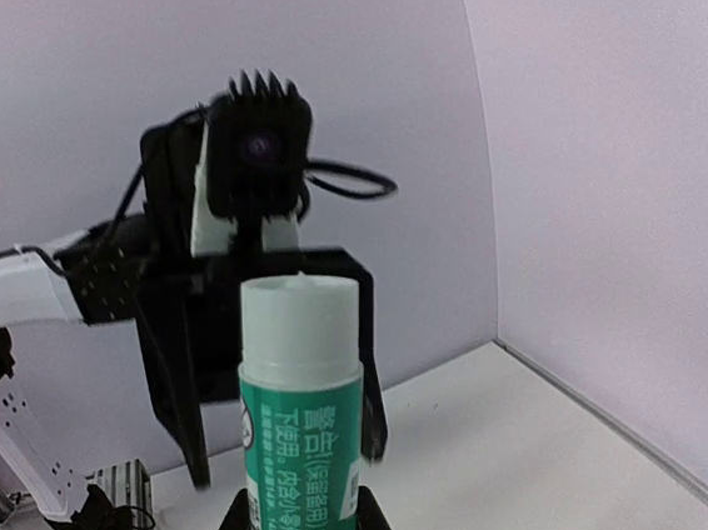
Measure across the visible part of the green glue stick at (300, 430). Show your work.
Physical size: about 1.9 cm
Edge pixels: (243, 430), (360, 430)
Apparent size = 360 - 243 = 117 px
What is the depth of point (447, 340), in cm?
80.2
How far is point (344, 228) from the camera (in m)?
0.656
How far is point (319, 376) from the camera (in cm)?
6.2
